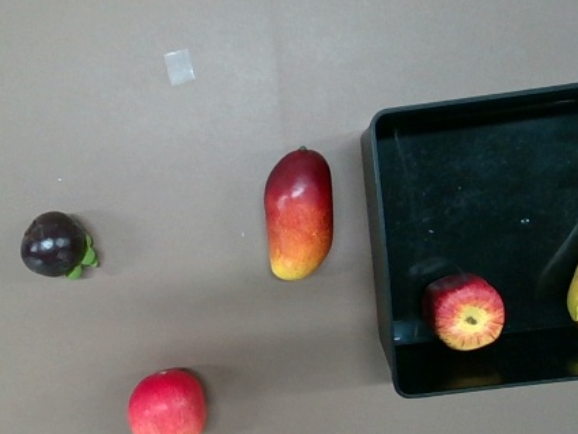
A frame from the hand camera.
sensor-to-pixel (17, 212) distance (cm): 51
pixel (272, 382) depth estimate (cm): 55
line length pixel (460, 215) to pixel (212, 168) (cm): 25
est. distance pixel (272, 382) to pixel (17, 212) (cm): 32
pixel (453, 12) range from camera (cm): 52
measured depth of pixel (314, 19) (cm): 51
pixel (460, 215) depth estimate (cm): 54
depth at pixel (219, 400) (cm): 54
